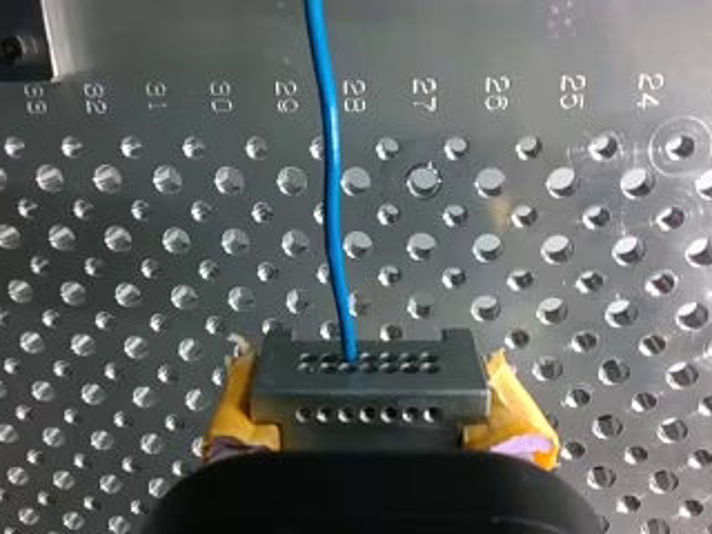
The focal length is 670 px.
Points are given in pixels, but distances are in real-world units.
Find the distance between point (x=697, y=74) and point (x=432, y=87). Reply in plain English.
As the crow flies, point (x=697, y=74) to point (x=432, y=87) is 2.7 inches.

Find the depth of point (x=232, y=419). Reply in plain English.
The camera sees point (x=232, y=419) at a depth of 4.5 inches.

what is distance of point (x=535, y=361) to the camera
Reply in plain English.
Relative to the camera, point (x=535, y=361) sits at a depth of 8.4 inches.

